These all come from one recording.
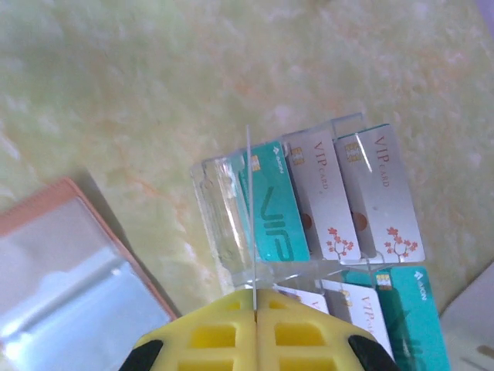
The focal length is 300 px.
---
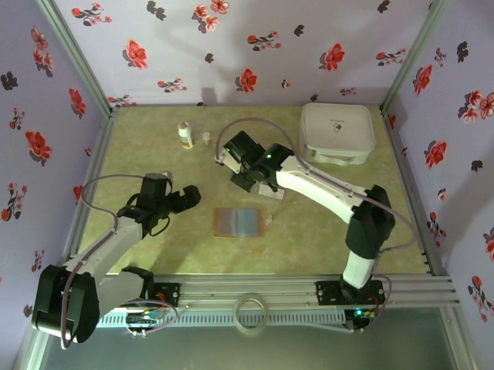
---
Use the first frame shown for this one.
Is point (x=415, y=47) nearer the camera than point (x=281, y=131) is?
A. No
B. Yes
A
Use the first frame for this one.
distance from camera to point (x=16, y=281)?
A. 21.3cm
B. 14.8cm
A
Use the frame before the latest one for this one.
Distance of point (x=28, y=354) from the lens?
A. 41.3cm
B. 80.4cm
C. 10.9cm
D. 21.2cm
D
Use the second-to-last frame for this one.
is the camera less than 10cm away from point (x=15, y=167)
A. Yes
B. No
B
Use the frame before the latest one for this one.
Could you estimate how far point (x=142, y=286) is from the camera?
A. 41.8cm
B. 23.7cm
B
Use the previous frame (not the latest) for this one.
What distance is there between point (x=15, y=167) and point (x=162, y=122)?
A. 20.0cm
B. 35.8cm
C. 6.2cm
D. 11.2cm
D
